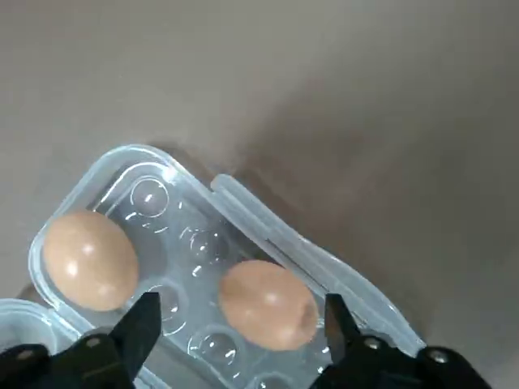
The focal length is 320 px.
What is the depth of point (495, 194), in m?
0.19
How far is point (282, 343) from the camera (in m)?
0.17
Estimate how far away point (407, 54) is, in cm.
18.3
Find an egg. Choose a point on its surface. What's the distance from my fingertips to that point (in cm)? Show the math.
Where the fingertips would meet: at (244, 301), depth ≈ 15.6 cm
Egg: at (89, 254), depth ≈ 15.9 cm
Ahead = object depth - fingertip depth = 15.9 - 15.6 = 0.3 cm
Right of the fingertips ≈ -7.9 cm
Down from the fingertips ≈ -2.2 cm
Straight-line distance = √(ahead² + right² + down²) = √(0.3² + (-7.9)² + (-2.2)²) = 8.2 cm
